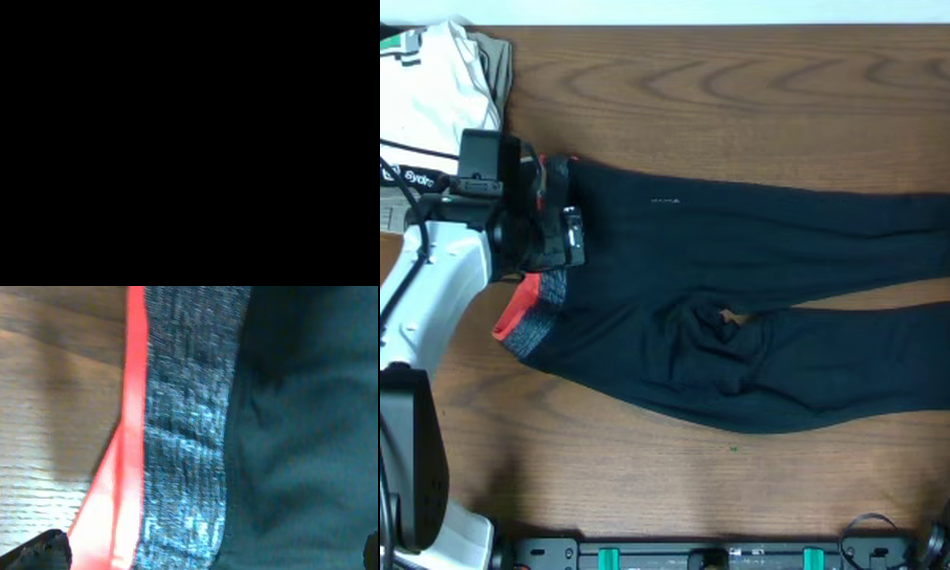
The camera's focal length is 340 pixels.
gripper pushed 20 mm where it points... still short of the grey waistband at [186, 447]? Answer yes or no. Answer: Yes
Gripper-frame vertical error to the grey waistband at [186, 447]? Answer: Up 2 mm
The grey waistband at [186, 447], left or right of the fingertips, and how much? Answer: Left 13 mm
